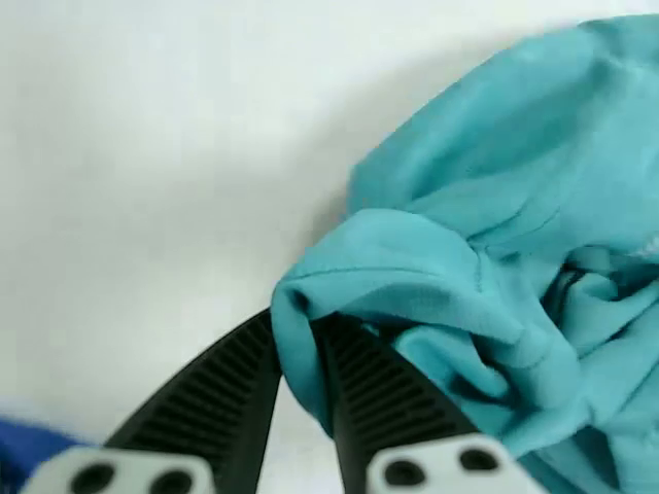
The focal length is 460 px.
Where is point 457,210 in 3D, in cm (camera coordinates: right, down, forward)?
(4.2, -1.1, 15.2)

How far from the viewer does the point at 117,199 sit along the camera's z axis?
0.227 metres

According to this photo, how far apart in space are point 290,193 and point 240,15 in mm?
88

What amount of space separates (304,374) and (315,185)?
0.114 m

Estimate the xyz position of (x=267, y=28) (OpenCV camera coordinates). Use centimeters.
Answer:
(-2.9, -10.2, 21.9)

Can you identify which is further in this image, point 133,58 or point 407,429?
point 133,58

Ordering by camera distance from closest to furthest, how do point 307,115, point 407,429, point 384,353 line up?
point 407,429, point 384,353, point 307,115

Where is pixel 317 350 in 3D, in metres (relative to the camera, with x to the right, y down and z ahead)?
(-0.003, 0.027, 0.119)

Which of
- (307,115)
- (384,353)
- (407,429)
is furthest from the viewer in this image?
(307,115)

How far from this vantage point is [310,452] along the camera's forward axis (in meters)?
0.217

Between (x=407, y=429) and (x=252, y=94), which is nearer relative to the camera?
(x=407, y=429)

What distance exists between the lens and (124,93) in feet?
0.744

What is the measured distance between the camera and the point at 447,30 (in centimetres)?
20.9

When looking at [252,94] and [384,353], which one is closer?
[384,353]

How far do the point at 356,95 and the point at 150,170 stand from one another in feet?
0.343

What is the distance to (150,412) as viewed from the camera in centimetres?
8.7

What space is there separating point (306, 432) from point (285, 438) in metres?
0.010

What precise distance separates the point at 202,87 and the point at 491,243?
0.498 feet

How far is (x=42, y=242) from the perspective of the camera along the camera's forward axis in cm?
23.2

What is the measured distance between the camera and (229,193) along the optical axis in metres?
0.221

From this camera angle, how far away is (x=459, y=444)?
0.253 ft

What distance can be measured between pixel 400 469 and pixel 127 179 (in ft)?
0.652

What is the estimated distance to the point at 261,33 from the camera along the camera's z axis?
0.219 metres
